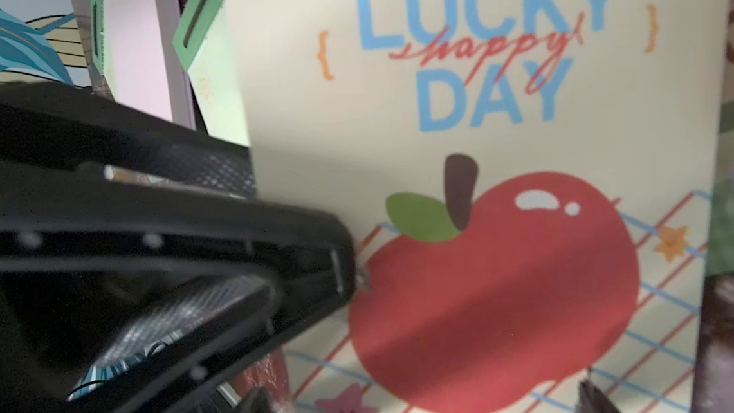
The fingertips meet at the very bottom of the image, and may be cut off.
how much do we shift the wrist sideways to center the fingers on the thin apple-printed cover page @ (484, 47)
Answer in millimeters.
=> Roughly 11 mm right.
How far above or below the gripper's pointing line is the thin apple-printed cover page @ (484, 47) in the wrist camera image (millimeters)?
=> I'd say 70 mm up.
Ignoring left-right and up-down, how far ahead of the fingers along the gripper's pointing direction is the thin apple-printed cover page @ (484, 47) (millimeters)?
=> That'd be 15 mm.
